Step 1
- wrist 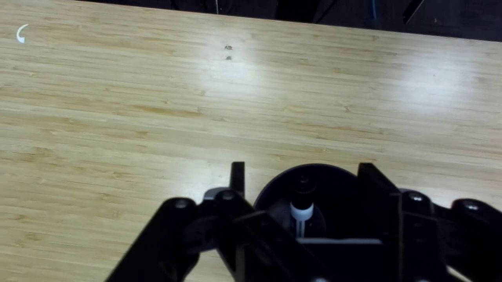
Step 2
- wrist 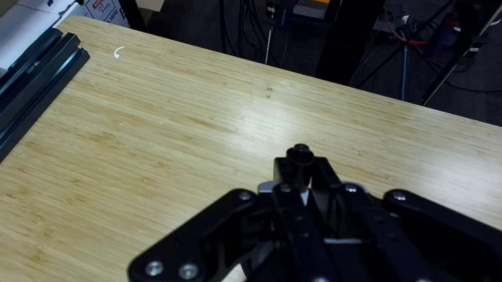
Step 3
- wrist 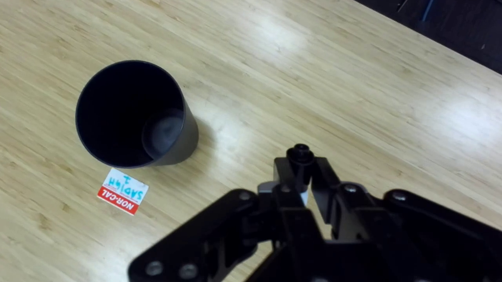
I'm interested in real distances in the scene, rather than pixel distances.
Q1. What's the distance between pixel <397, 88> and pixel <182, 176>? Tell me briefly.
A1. Best guess: 28.6 centimetres.

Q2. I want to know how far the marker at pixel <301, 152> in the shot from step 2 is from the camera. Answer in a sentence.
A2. That's 16.3 centimetres.

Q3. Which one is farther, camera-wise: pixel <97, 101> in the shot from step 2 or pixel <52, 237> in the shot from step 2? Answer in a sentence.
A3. That's pixel <97, 101> in the shot from step 2.

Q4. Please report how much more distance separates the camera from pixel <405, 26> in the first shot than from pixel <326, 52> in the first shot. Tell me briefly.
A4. Close to 89.4 centimetres.

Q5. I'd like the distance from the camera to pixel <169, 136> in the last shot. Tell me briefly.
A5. About 34.8 centimetres from the camera.

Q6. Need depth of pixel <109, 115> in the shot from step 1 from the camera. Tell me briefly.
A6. Maybe 32.4 centimetres.

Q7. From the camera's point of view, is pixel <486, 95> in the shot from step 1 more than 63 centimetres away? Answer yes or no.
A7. no

